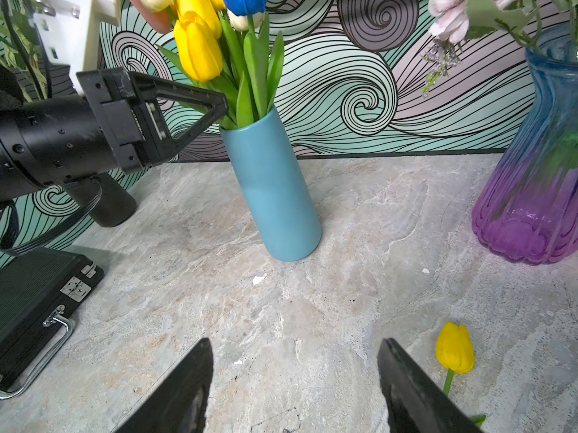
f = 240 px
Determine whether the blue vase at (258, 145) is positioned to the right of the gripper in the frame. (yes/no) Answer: No
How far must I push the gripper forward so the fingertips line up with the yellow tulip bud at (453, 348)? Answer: The yellow tulip bud at (453, 348): 10.7 centimeters.
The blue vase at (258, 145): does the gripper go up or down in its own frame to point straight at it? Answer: Move up.
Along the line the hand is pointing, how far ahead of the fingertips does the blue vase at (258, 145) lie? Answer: It's 21.4 centimeters.
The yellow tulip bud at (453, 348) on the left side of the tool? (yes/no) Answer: No
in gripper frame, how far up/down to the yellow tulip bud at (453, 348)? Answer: Go 14.2 centimeters down.
